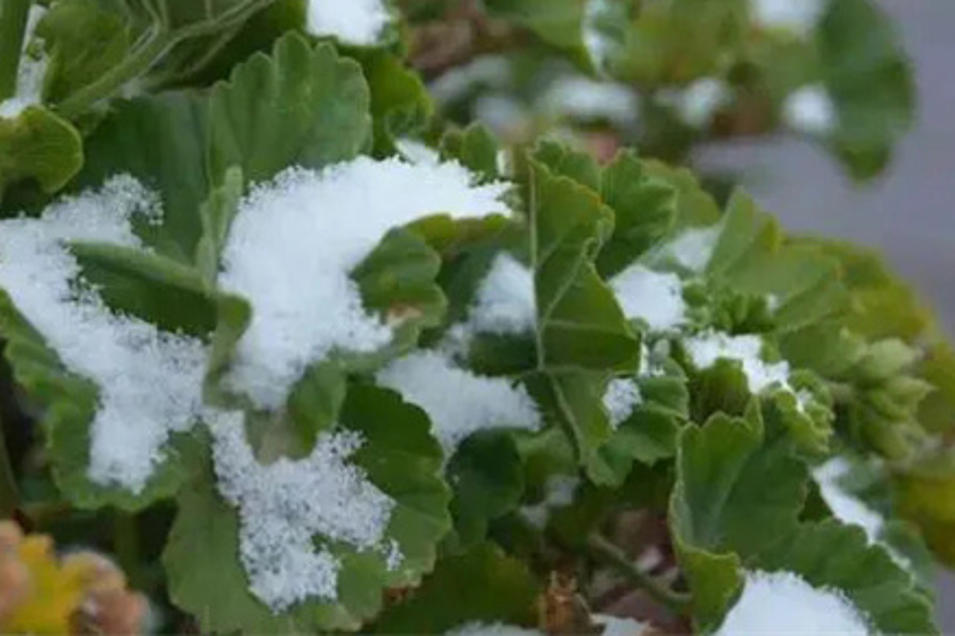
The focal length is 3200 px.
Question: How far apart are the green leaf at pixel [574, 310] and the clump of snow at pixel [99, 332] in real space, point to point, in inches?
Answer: Roughly 3 in

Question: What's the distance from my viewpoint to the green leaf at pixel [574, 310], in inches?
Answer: Roughly 22 in

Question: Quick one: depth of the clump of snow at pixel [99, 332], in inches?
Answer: Roughly 21 in

